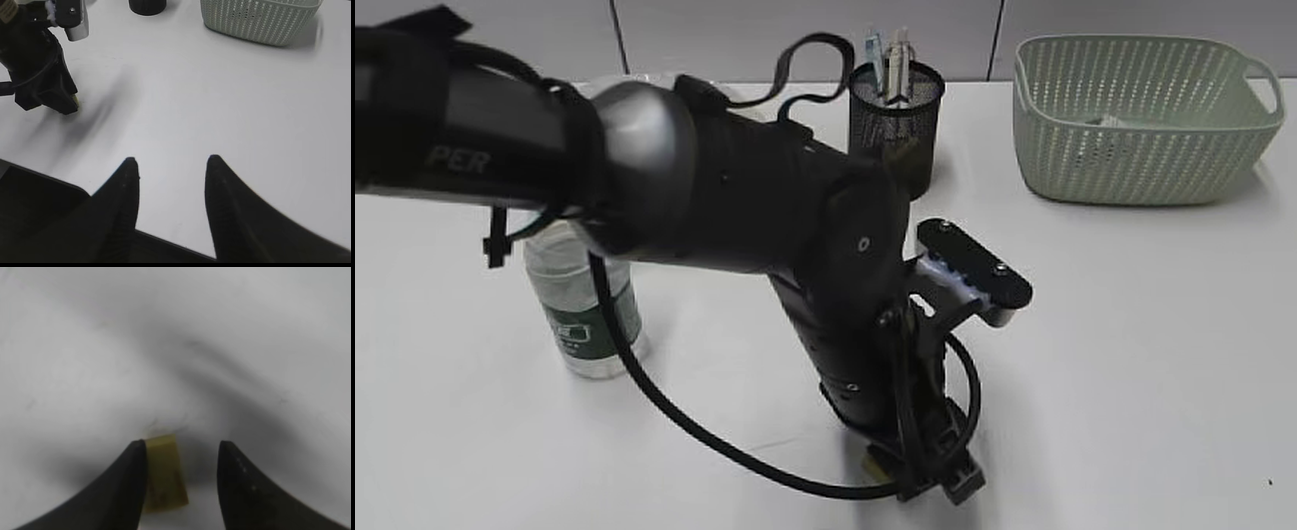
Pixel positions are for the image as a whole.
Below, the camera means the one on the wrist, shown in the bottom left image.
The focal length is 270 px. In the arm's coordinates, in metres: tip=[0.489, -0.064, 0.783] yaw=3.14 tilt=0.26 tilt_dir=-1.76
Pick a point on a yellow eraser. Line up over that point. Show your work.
Yellow eraser: at (164, 472)
Where the gripper would land: (179, 455)
Offset right in the picture ~ -0.007 m
Offset up in the picture ~ -0.007 m
Picture right, in the arm's axes = (cos(yaw), sin(yaw)) = (cos(3.14), sin(3.14)) = (-1.000, 0.002)
Picture up, in the arm's axes = (-sin(yaw), cos(yaw)) = (-0.002, -1.000)
Move = offset right * picture right + offset up * picture up = -0.007 * (-1.000, 0.002) + (-0.007) * (-0.002, -1.000) = (0.007, 0.007) m
New position = tip + move = (0.489, -0.064) + (0.007, 0.007) = (0.496, -0.057) m
Length of the move = sqrt(0.007**2 + 0.007**2) = 0.010 m
Lined up before moving (within 0.02 m)? 0.010 < 0.02, so yes
